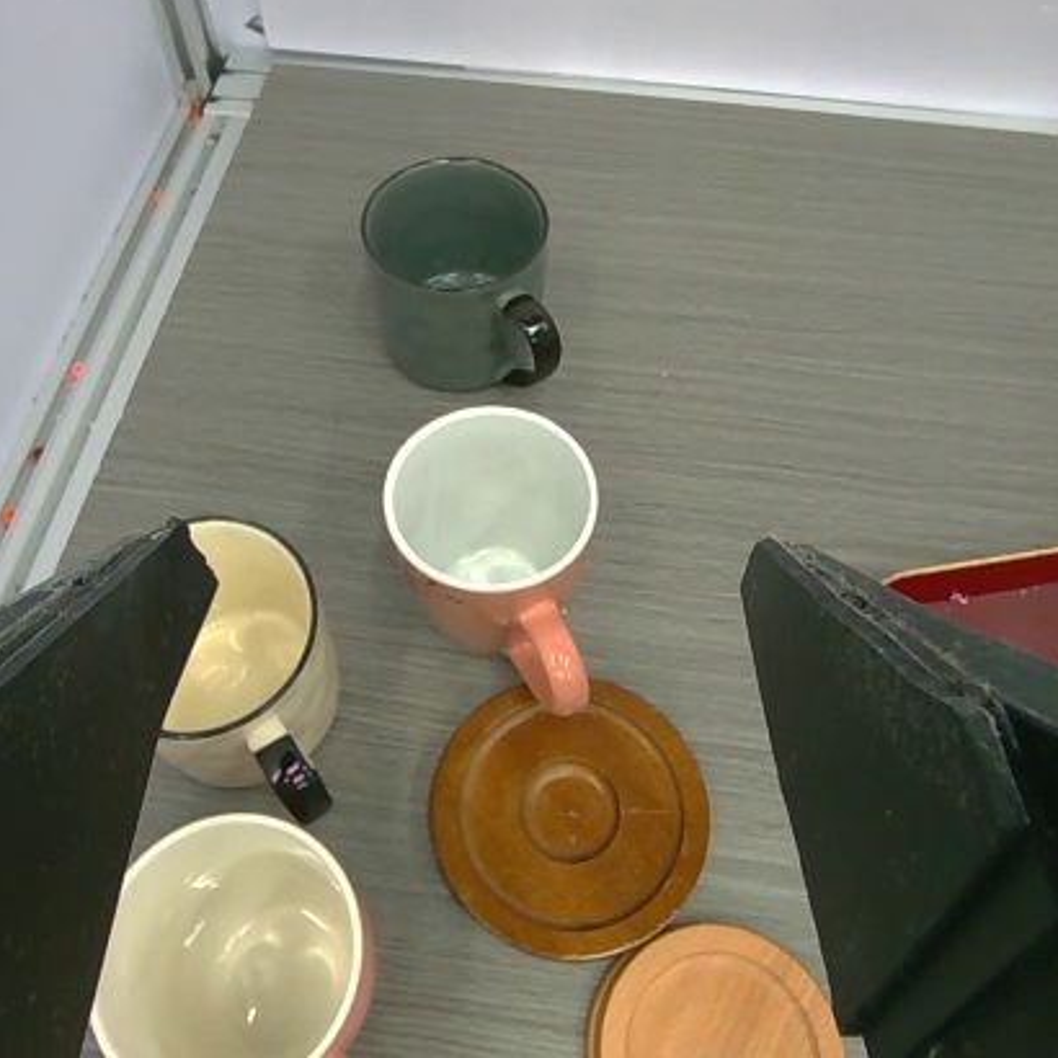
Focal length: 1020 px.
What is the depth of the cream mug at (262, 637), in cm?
40.3
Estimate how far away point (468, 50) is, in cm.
68.8
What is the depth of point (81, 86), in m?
0.589
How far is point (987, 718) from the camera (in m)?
0.082
